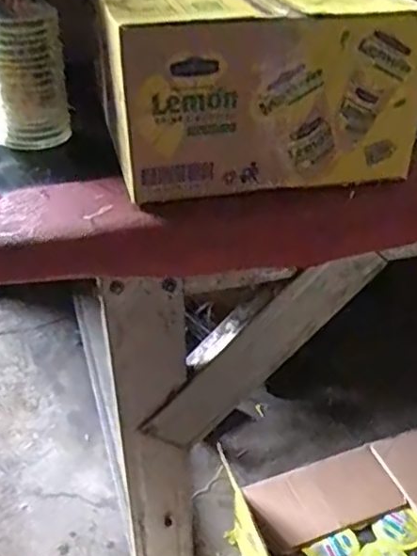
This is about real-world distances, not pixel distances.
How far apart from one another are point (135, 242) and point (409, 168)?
0.24 metres

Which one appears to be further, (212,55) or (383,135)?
(383,135)

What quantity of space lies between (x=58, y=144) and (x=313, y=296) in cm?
29.0

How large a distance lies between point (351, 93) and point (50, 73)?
275mm

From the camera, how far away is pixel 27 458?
109.1 centimetres

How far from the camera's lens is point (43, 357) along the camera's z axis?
133.2cm

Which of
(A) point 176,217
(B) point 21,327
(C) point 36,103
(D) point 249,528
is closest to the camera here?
(A) point 176,217

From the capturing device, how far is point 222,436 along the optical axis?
115.7 cm

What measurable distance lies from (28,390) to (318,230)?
34.60 inches

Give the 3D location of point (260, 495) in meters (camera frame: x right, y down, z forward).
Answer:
(0.076, 0.319, 0.866)

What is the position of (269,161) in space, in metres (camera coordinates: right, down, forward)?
(0.049, -0.092, 0.492)

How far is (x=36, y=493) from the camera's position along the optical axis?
1.04 meters

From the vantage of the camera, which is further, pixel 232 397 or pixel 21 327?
pixel 21 327

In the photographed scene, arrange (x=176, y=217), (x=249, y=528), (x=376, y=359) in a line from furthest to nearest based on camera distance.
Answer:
(x=376, y=359) → (x=249, y=528) → (x=176, y=217)

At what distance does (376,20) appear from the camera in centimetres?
45.5

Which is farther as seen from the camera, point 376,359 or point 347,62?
point 376,359

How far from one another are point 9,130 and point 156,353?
0.801ft

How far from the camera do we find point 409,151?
515 millimetres

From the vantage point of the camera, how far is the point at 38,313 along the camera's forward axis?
1.37 m

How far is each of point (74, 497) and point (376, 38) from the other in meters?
0.87

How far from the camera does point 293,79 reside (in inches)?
18.14

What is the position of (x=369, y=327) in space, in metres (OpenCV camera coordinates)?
(0.306, 0.096, 1.145)

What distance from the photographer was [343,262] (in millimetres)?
583
